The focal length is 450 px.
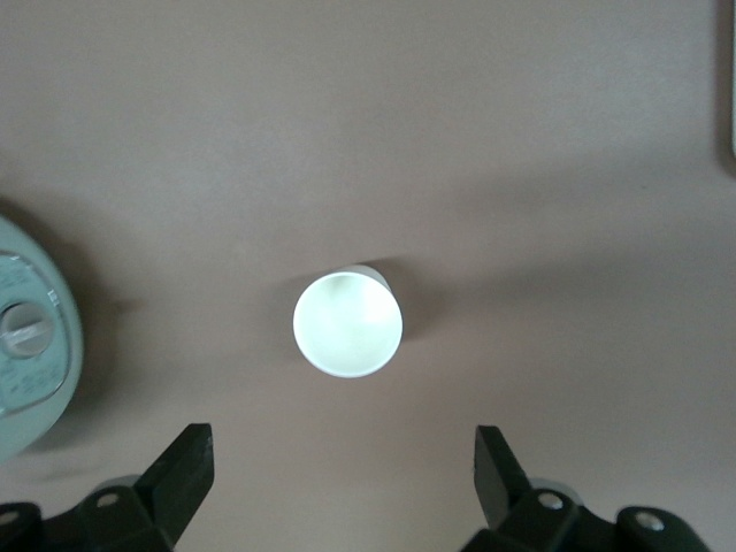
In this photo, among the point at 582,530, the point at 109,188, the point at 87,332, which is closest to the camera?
the point at 582,530

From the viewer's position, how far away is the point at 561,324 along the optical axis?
0.392 m

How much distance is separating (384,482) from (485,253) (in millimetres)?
243

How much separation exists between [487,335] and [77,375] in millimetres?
367

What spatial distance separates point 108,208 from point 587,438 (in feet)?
1.584

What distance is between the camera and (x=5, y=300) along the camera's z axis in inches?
12.51

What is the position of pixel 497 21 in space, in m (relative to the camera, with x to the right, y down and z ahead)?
(0.097, -0.201, 0.341)

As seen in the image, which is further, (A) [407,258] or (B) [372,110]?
(A) [407,258]

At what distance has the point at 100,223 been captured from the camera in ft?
1.288

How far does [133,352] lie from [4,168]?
7.66 inches

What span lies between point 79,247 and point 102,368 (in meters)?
0.117

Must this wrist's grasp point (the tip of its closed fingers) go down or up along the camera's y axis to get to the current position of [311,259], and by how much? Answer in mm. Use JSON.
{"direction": "up", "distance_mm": 81}

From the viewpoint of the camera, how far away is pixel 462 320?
396 mm

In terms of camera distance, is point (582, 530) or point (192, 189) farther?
point (192, 189)

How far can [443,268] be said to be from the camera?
38.6 centimetres

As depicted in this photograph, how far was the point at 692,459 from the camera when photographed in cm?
41.4

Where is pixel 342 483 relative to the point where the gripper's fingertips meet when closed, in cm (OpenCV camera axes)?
(-1.9, 13.8, 27.5)

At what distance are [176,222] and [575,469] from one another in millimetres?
434

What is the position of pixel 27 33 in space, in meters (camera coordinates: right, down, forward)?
(-0.280, -0.201, 0.361)

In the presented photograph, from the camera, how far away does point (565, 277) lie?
0.383 metres

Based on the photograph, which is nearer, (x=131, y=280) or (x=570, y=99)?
(x=570, y=99)

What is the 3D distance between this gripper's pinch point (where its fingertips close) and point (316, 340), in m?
0.175

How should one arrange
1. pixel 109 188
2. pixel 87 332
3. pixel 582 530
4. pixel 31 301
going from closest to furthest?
pixel 582 530 < pixel 31 301 < pixel 109 188 < pixel 87 332

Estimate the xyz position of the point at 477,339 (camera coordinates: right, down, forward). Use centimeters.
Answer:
(9.5, 5.3, 39.9)

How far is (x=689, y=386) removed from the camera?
0.399 m

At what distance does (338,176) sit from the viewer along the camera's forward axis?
37.3cm

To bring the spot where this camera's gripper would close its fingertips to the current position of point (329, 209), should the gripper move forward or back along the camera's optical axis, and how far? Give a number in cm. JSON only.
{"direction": "forward", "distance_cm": 21.6}
